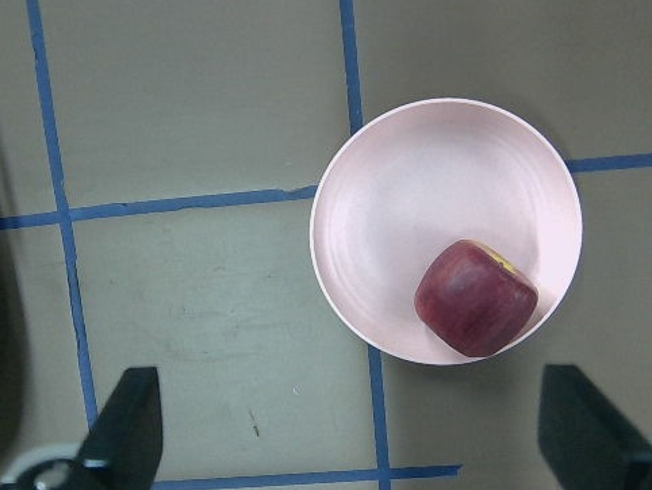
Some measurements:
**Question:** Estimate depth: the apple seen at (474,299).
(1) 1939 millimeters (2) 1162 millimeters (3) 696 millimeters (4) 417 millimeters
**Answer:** 4

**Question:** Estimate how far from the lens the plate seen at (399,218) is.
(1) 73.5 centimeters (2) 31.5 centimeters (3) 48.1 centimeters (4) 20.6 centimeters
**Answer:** 3

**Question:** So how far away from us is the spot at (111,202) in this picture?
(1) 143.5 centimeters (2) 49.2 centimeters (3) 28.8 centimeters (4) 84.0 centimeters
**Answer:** 2

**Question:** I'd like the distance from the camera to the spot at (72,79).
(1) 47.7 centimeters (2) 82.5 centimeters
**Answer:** 1

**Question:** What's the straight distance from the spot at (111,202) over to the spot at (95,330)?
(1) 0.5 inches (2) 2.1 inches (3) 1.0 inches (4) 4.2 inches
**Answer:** 4

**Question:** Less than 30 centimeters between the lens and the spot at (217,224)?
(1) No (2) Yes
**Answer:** 1

